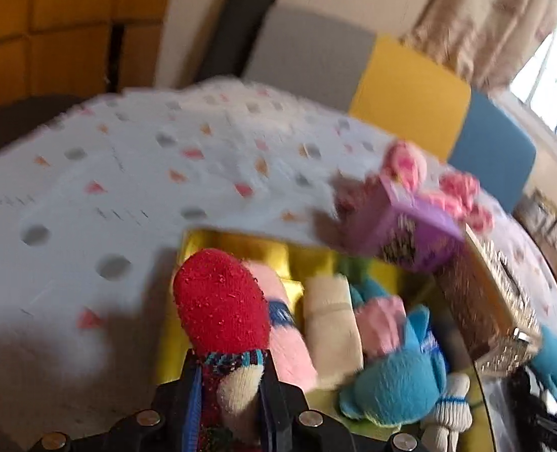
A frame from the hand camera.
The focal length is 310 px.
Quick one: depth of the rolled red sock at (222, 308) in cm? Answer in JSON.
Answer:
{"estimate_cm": 10.0}
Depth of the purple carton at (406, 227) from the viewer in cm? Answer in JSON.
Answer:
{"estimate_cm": 31.8}
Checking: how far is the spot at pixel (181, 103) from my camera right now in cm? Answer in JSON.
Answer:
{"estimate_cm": 63.0}
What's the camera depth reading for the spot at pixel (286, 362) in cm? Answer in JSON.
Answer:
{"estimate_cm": 19.3}
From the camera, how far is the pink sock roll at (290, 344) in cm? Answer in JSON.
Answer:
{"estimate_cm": 20.4}
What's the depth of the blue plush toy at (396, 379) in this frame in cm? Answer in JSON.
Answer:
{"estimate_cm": 19.5}
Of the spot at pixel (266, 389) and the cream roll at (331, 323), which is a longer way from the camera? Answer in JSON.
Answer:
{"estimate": "cream roll at (331, 323)"}
